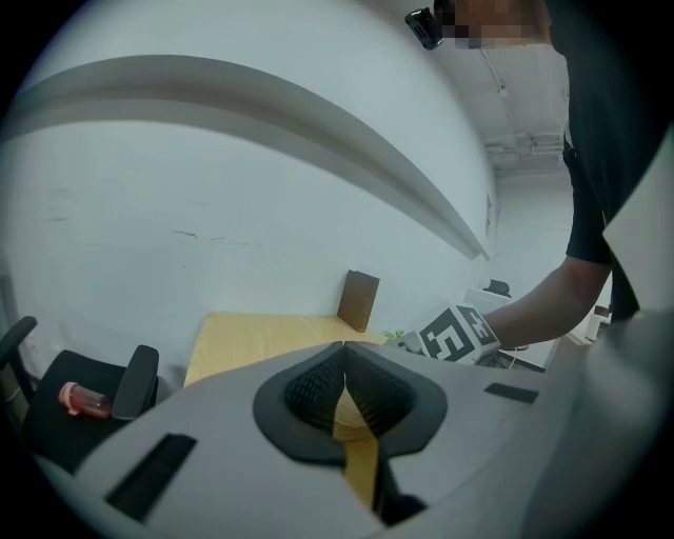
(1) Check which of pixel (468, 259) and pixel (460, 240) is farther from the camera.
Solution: Pixel (468, 259).
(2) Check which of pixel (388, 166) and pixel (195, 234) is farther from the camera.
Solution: Pixel (388, 166).
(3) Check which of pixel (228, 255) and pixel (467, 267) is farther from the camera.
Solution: Pixel (467, 267).
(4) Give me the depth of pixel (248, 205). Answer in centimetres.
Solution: Around 45.9 cm.
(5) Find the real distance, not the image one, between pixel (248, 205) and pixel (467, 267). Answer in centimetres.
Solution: Around 227.4 cm.
